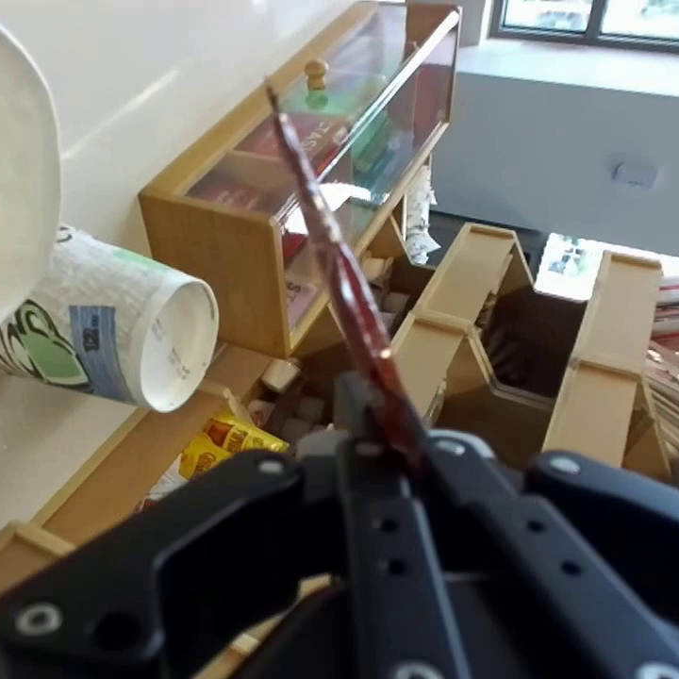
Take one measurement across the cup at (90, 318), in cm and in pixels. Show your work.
Actual span: about 6.3 cm
Edge pixels: (73, 389), (108, 245)
Apparent span = sqrt((108 - 73)^2 + (389 - 245)^2) = 148 px
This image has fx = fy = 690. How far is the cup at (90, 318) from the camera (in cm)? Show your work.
Distance = focal length * actual span / apparent span = 690 * 6.3 / 148 = 29.4 cm
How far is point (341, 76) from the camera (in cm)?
52.9
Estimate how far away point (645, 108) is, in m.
2.13
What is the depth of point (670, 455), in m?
0.57
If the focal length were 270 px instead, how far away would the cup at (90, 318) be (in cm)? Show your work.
Distance = focal length * actual span / apparent span = 270 * 6.3 / 148 = 11.5 cm
